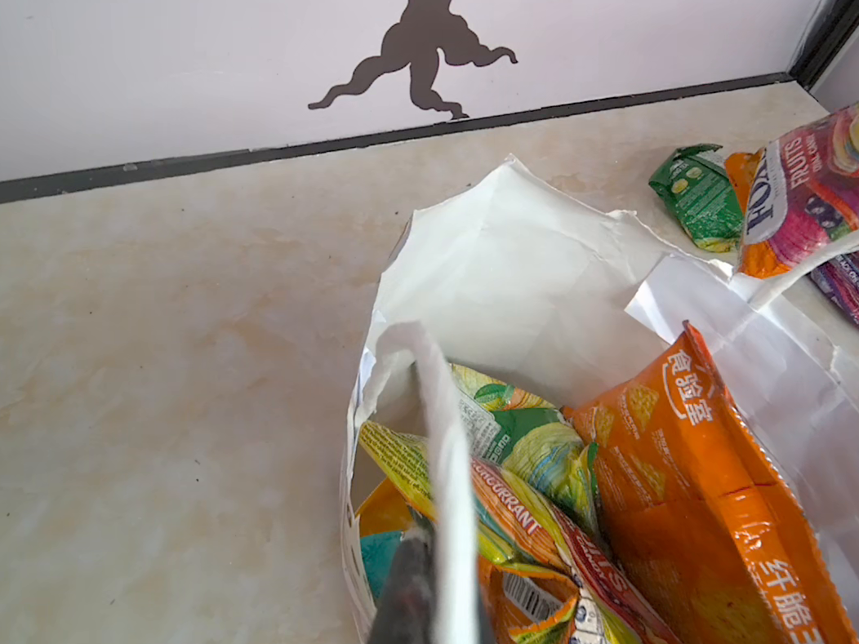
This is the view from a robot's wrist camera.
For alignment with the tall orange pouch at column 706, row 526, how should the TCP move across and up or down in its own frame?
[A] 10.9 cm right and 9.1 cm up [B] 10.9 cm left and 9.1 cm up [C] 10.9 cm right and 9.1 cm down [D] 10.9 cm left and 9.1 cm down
[C] 10.9 cm right and 9.1 cm down
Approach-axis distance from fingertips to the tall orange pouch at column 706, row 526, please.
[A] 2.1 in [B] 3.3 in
[B] 3.3 in
